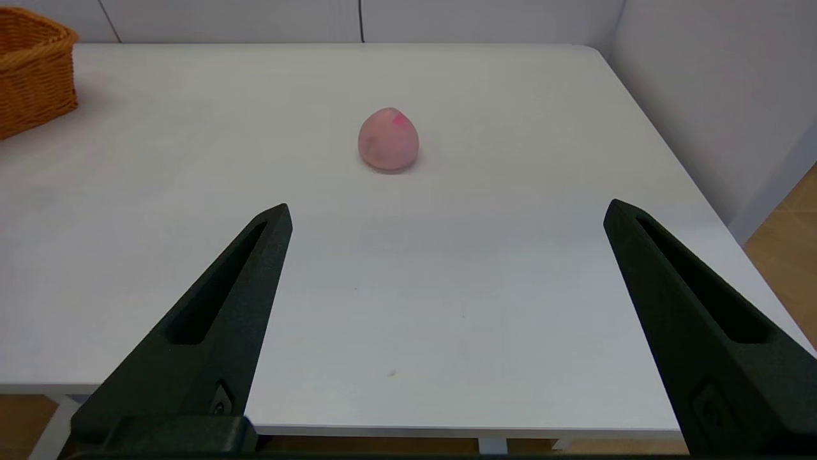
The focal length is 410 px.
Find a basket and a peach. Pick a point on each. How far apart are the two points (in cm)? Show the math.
Basket: at (32, 71), depth ≈ 44.9 cm
Peach: at (388, 139), depth ≈ 39.2 cm
Gap across the image ≈ 40.1 cm
Depth gap = 44.9 − 39.2 = 5.7 cm
Straight-line distance = √(gap across the image² + depth gap²) = √(40.1² + 5.7²) = 40.5 cm
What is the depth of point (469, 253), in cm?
33.0
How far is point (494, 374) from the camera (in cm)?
25.7
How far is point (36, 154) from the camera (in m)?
0.433
